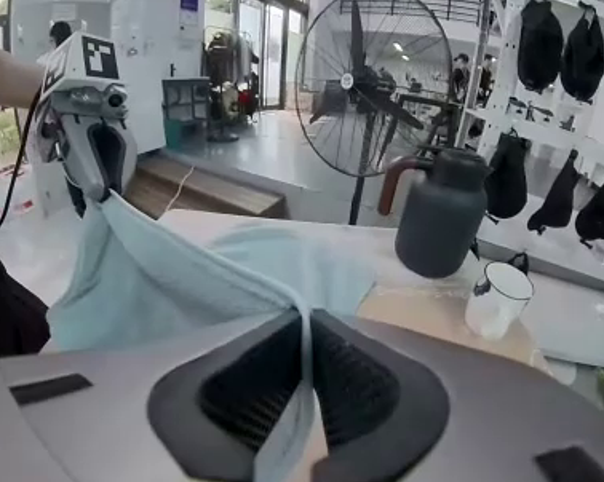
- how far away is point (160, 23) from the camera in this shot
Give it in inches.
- About 71.8 in.
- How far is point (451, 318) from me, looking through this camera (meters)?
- About 0.340 m.
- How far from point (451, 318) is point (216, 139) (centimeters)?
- About 307.3 cm.
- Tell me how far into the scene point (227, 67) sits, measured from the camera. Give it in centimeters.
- About 277.7 cm.
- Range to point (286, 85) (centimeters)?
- About 445.2 cm.
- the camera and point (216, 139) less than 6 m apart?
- Yes.
